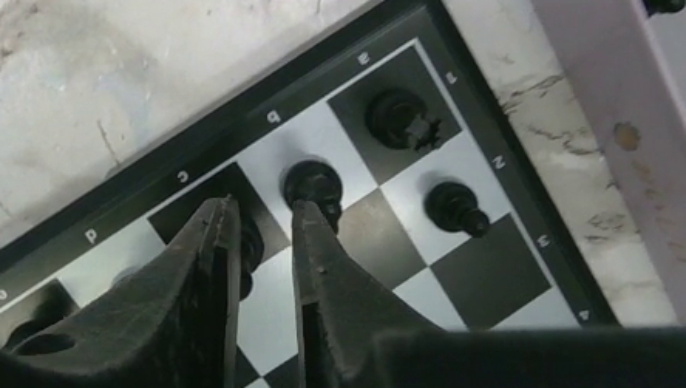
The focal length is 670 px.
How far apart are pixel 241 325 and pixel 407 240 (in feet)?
0.190

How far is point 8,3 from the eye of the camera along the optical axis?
0.611 feet

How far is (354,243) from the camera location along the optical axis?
212 mm

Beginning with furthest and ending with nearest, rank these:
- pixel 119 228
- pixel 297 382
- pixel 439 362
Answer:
pixel 297 382 → pixel 119 228 → pixel 439 362

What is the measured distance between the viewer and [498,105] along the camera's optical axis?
0.212m

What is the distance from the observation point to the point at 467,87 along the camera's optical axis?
20.7 cm

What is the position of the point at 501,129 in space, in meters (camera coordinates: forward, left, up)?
(0.213, -0.049, 0.021)

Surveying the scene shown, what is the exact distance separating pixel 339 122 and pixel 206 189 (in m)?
0.044

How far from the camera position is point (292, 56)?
204 mm

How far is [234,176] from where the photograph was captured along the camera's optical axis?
0.198 meters

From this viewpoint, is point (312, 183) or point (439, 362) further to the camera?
point (312, 183)

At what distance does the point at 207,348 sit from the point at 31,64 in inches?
5.16

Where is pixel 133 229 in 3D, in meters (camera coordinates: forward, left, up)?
(0.195, 0.062, -0.010)

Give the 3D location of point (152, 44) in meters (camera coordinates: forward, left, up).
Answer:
(0.198, 0.058, 0.046)

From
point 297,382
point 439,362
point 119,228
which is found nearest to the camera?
point 439,362

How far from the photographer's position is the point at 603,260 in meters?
0.252

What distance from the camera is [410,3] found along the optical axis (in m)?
0.197

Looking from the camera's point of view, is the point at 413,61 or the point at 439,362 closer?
the point at 439,362

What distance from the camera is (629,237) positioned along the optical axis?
0.252 metres

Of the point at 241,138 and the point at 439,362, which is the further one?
the point at 241,138

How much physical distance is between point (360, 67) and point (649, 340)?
0.552 ft

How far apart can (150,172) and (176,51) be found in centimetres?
3.8

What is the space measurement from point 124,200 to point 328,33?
0.080m
